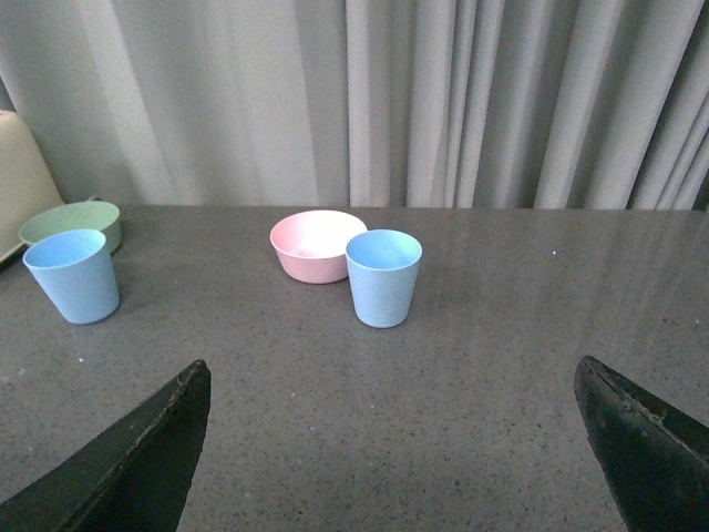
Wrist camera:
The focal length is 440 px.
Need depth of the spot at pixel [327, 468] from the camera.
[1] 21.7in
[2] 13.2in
[2] 13.2in
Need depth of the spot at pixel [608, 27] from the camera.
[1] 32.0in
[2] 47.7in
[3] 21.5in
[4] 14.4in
[3] 21.5in
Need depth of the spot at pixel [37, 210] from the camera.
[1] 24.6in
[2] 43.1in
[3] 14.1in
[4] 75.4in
[1] 24.6in
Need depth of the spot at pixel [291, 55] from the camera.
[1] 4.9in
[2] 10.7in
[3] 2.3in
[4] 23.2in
[4] 23.2in
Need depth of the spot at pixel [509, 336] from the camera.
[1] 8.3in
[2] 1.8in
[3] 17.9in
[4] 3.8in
[3] 17.9in
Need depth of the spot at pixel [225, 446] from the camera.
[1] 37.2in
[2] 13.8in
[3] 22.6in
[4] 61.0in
[2] 13.8in
